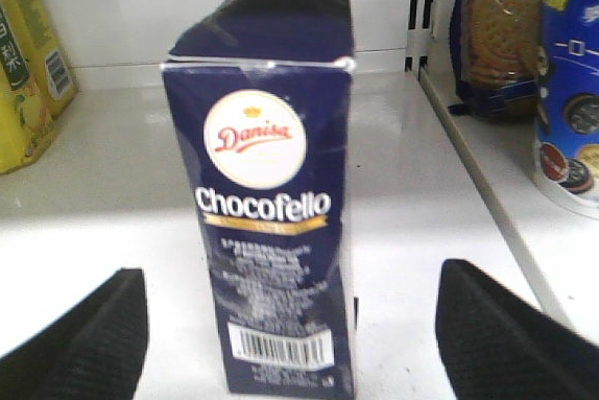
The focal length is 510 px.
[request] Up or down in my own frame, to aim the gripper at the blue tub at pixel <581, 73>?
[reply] up
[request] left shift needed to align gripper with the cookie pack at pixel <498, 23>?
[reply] no
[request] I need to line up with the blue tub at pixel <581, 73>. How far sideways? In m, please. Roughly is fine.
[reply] right: 0.12 meters
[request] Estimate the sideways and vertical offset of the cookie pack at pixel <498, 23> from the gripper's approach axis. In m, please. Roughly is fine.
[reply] right: 0.12 meters / up: 0.04 meters
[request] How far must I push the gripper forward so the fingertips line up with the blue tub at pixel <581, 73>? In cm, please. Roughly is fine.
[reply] roughly 11 centimeters
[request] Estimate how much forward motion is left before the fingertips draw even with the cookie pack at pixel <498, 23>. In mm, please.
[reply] roughly 214 millimeters
